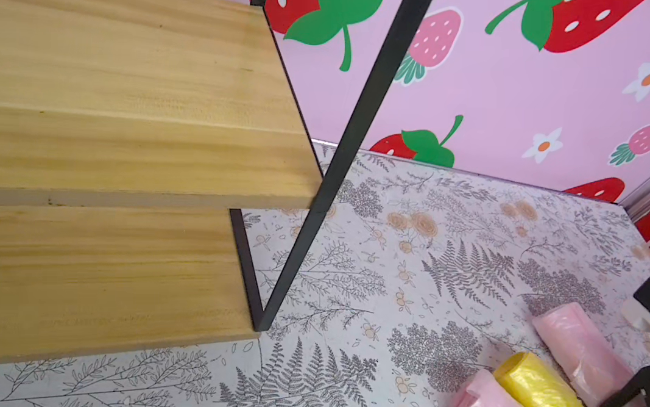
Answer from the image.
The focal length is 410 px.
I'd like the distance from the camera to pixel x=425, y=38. Depth: 53.3 cm.
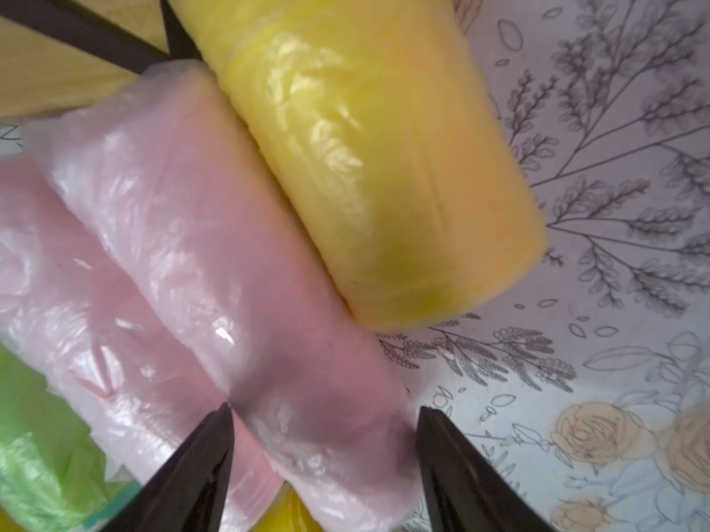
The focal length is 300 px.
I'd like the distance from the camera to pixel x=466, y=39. Depth: 9.6 cm.
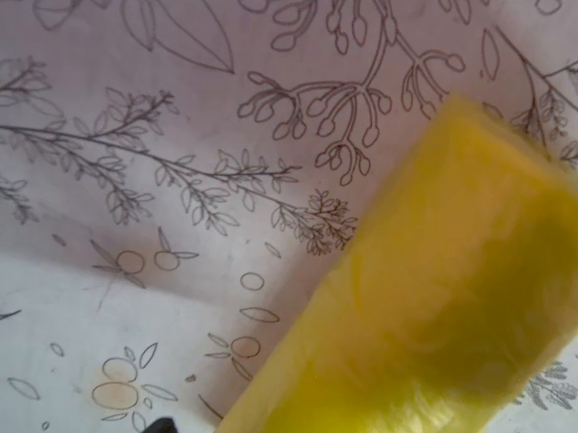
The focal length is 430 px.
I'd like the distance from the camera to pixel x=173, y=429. Depth: 9.5 cm.
